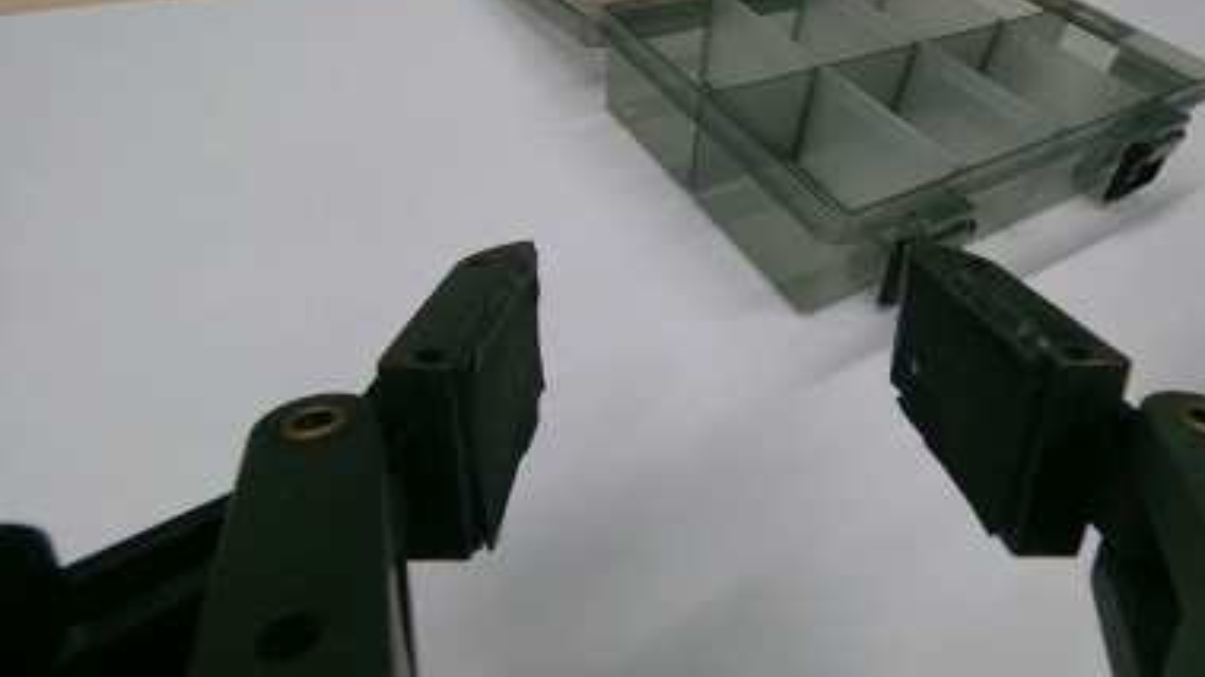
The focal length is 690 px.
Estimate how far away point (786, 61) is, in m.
0.245
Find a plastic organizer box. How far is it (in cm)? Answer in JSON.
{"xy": [949, 100], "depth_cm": 24.6}
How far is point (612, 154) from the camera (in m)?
0.255
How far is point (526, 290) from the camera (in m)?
0.093
